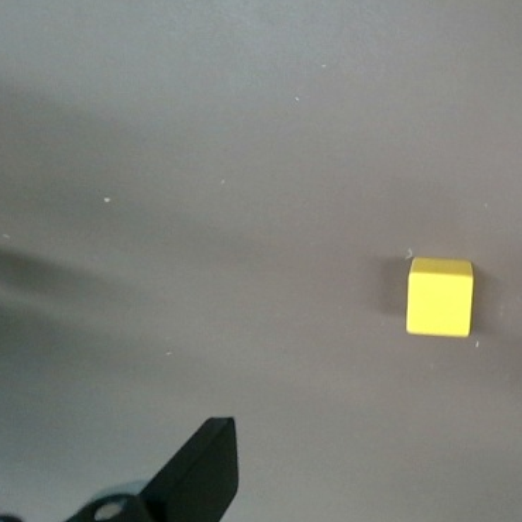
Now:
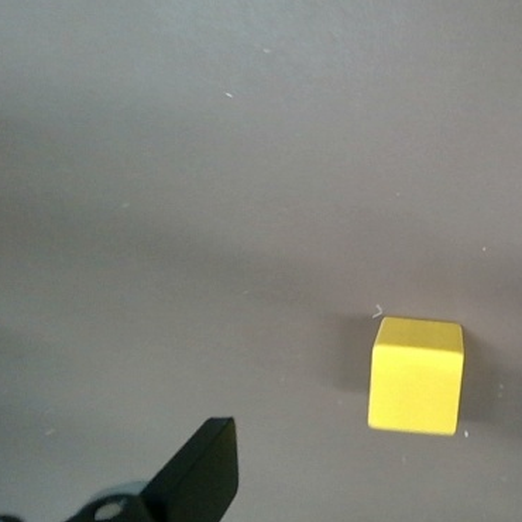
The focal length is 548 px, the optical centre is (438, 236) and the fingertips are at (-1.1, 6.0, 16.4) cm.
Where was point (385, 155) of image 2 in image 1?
[411, 139]
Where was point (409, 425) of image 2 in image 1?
[434, 330]
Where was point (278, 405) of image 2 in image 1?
[336, 327]
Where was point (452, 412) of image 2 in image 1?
[466, 320]
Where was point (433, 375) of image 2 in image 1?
[451, 292]
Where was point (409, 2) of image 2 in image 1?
[427, 27]
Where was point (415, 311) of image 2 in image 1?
[437, 252]
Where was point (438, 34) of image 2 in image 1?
[448, 50]
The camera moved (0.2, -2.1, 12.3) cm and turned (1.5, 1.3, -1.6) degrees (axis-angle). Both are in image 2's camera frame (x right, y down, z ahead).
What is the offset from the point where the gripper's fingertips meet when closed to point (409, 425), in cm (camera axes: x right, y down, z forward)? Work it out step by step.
In image 1: (434, 330)
Lens distortion: small
Corrected for the turn = (434, 330) rotated by (-1.5, -1.3, 1.6) degrees = (419, 345)
Shift in y = 345 - 425 = -80 px
Pixels from centre = 345 - 236 = 109 px
Depth = (focal length * move down - pixels from centre * move ahead) / shift = (548 * (-2.1) - 109 * 12.3) / (-80) = (-1150.8 - 1340.7) / (-80) = -2491.5 / (-80) = 31.1 cm
Right of the camera = (x - centre x) * depth / focal length = (409 - 438) * 31.1 / 548 = -1.6 cm
Down from the camera = (y - centre y) * depth / focal length = (425 - 236) * 31.1 / 548 = 10.7 cm
From the fingertips = (right, down, depth) - fingertips = (-1.6, 10.7, 31.1) - (-1.1, 6.0, 16.4) = (-0.5, 4.7, 14.7) cm
Would the fingertips close on that exact spot? no
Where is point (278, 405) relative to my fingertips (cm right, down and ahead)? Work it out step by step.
In image 1: (336, 327)
Lens distortion: small
Corrected for the turn = (336, 327) rotated by (-1.5, -1.3, 1.6) degrees = (320, 339)
Shift in y = 339 - 405 = -66 px
Pixels from centre = 339 - 236 = 103 px
Depth = (focal length * move down - pixels from centre * move ahead) / shift = (548 * (-2.1) - 103 * 12.3) / (-66) = (-1150.8 - 1266.9) / (-66) = -2417.7 / (-66) = 36.6 cm
Right of the camera = (x - centre x) * depth / focal length = (278 - 438) * 36.6 / 548 = -10.7 cm
Down from the camera = (y - centre y) * depth / focal length = (405 - 236) * 36.6 / 548 = 11.3 cm
From the fingertips = (right, down, depth) - fingertips = (-10.7, 11.3, 36.6) - (-1.1, 6.0, 16.4) = (-9.6, 5.3, 20.2) cm
Would the fingertips close on that exact spot? no
